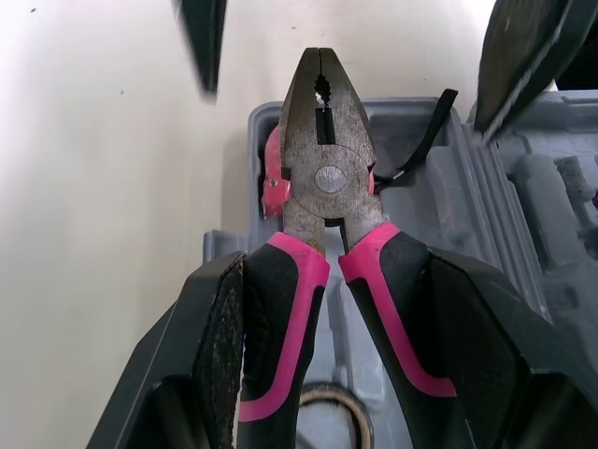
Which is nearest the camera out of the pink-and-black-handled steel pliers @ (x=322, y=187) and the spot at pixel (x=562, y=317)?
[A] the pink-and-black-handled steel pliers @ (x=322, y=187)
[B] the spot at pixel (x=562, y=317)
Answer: [A] the pink-and-black-handled steel pliers @ (x=322, y=187)
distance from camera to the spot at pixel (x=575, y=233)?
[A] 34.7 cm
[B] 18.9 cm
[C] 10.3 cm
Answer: [B] 18.9 cm
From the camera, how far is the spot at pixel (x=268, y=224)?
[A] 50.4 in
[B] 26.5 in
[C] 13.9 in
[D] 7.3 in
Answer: [D] 7.3 in
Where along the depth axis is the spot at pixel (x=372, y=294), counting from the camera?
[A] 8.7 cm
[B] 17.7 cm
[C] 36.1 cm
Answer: [A] 8.7 cm
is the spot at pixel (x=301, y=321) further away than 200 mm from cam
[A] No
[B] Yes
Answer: [A] No
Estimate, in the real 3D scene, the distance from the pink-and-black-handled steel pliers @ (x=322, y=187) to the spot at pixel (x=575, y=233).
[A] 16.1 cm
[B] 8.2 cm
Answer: [A] 16.1 cm
